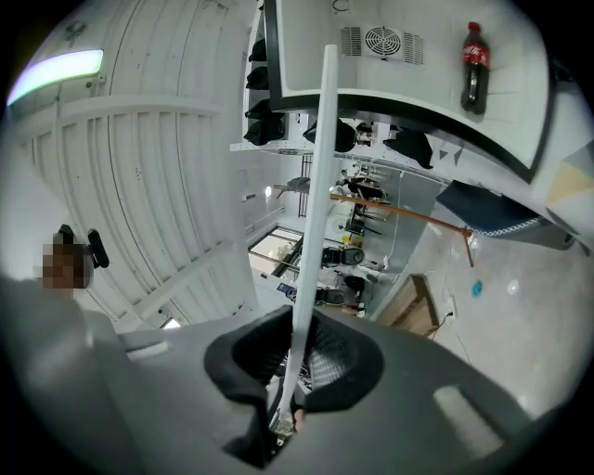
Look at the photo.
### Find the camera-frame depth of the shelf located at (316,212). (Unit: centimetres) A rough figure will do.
8 centimetres

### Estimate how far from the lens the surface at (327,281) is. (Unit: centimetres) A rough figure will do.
394 centimetres

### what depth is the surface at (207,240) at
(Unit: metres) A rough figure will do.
1.90 metres

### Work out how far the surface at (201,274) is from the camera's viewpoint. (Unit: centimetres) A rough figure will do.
190 centimetres

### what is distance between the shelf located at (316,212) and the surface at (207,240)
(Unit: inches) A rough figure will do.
90 inches

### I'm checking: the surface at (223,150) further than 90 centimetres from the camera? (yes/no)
yes

